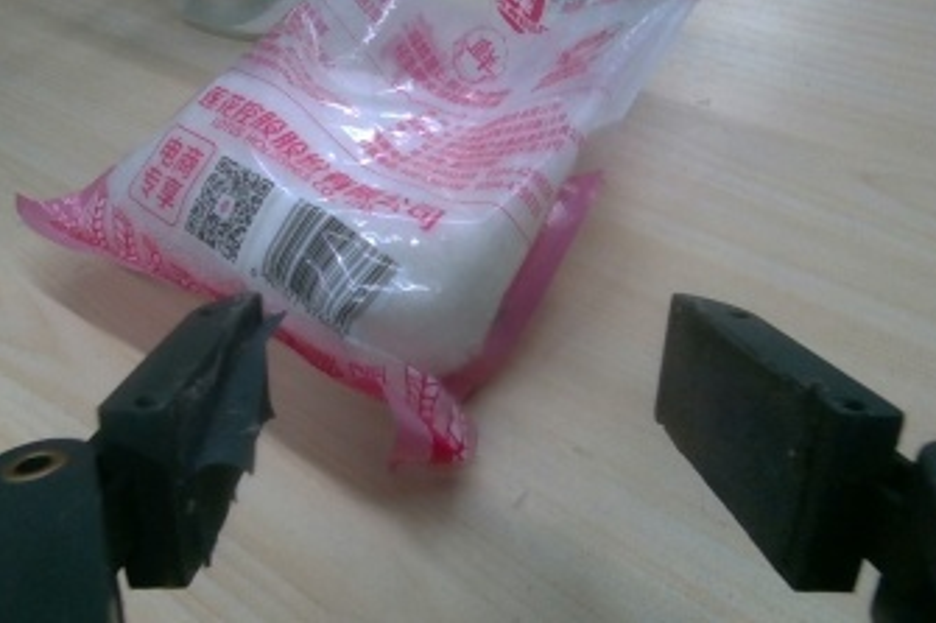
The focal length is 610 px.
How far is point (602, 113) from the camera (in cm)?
14.9
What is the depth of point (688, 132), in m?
0.220
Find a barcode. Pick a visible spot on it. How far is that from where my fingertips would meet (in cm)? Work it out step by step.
Where the fingertips would meet: pixel (454, 323), depth ≈ 11.2 cm
Barcode: pixel (328, 266), depth ≈ 13.5 cm
Ahead = object depth - fingertip depth = 13.5 - 11.2 = 2.3 cm
Right of the fingertips ≈ -2.6 cm
Down from the fingertips ≈ -1.1 cm
Straight-line distance = √(ahead² + right² + down²) = √(2.3² + (-2.6)² + (-1.1)²) = 3.6 cm
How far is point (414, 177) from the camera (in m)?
0.156
